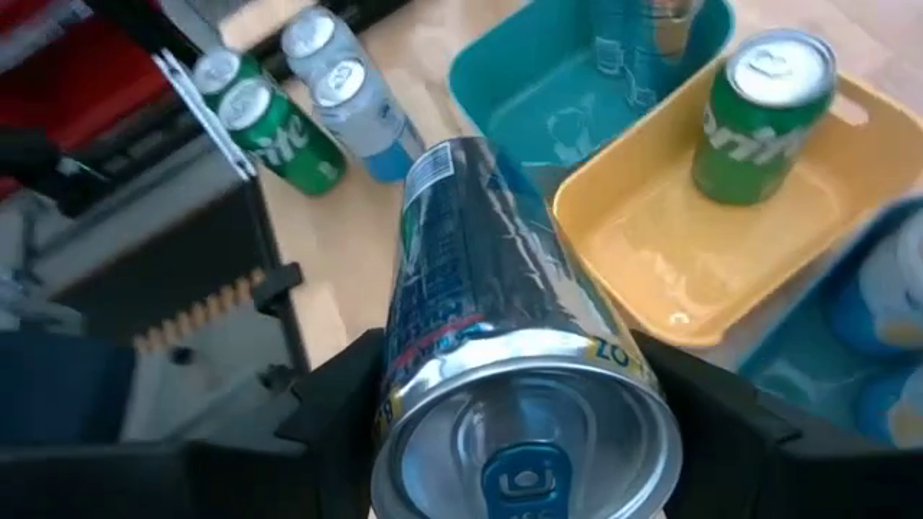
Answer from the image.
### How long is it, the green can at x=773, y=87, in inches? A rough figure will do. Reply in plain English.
That's around 5 inches.

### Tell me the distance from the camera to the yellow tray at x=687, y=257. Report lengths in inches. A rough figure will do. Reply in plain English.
Its depth is about 14 inches.

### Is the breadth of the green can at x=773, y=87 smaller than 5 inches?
yes

